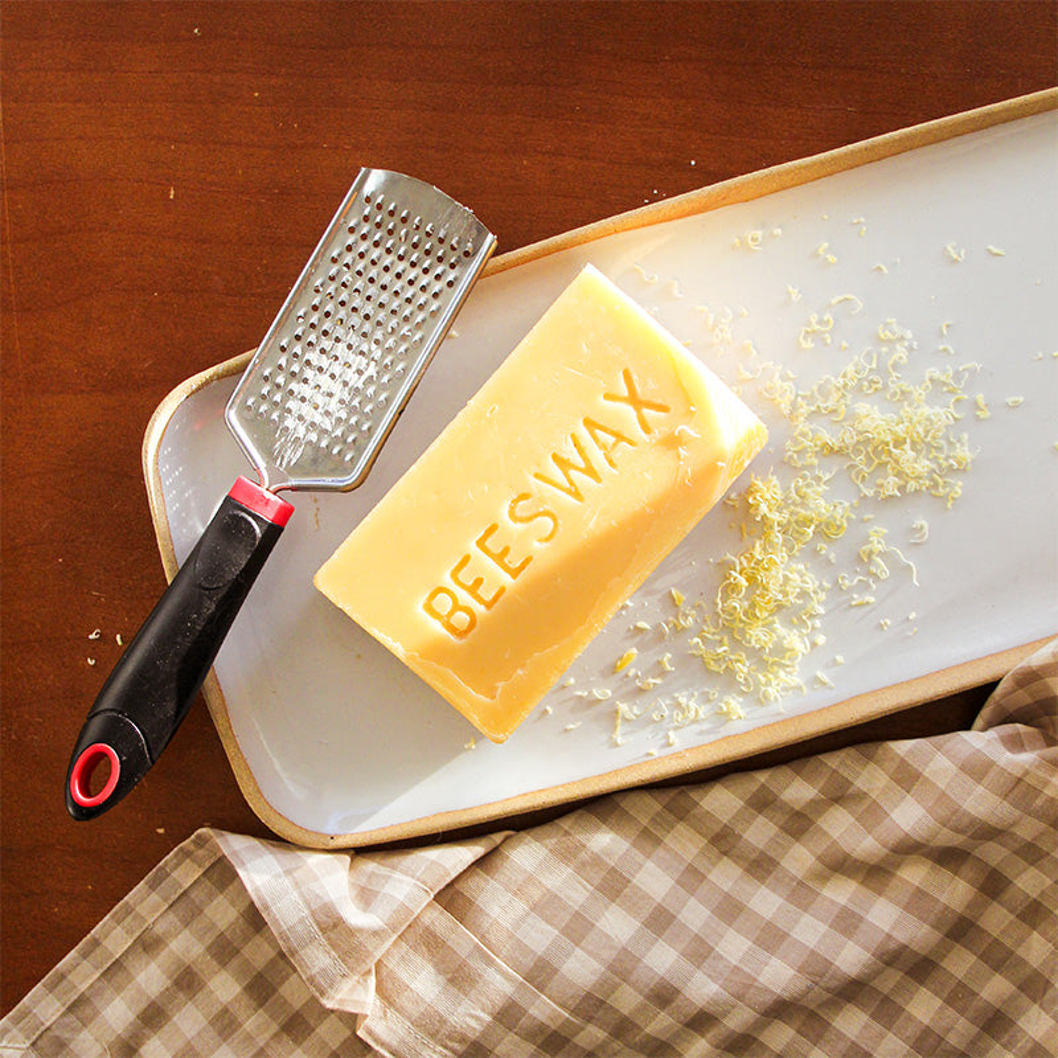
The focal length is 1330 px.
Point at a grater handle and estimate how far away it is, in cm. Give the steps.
Pixel: (172, 650)
Edges: (74, 816), (267, 491)
Size in the image = sqrt((267 - 74)^2 + (816 - 491)^2) = 378 px
Physical size: about 11.9 cm
Depth = focal length * physical size / size in the image = 1330 * 11.9 / 378 = 41.9 cm
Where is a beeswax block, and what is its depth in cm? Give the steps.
Pixel: (545, 504)
Edges: (406, 663), (680, 345)
Size in the image = sqrt((680 - 406)^2 + (663 - 345)^2) = 420 px
Physical size: about 13.5 cm
Depth = focal length * physical size / size in the image = 1330 * 13.5 / 420 = 42.8 cm
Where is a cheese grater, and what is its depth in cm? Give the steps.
Pixel: (294, 445)
Edges: (77, 815), (437, 191)
Size in the image = sqrt((437 - 77)^2 + (815 - 191)^2) = 720 px
Physical size: about 23.6 cm
Depth = focal length * physical size / size in the image = 1330 * 23.6 / 720 = 43.6 cm
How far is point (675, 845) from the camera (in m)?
0.460
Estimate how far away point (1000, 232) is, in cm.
45.4
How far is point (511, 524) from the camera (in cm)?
42.6
